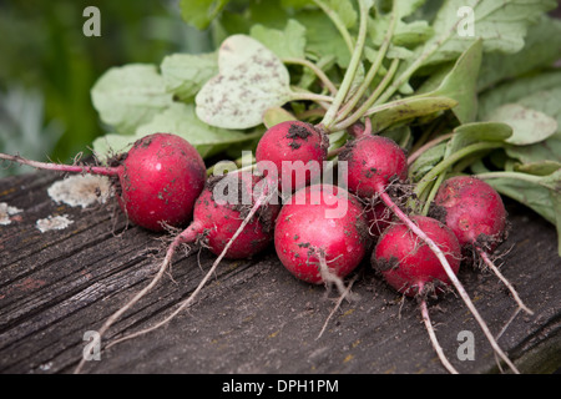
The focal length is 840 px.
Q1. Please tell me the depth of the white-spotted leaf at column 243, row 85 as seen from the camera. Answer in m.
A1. 0.297 m

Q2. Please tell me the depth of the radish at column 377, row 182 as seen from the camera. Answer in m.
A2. 0.262 m

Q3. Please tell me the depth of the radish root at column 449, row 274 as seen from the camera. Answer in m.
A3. 0.241 m

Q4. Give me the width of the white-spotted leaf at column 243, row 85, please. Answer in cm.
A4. 3.3 cm

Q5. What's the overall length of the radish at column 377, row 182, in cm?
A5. 8.8 cm

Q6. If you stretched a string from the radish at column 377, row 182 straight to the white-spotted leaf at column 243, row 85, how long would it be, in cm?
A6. 6.6 cm

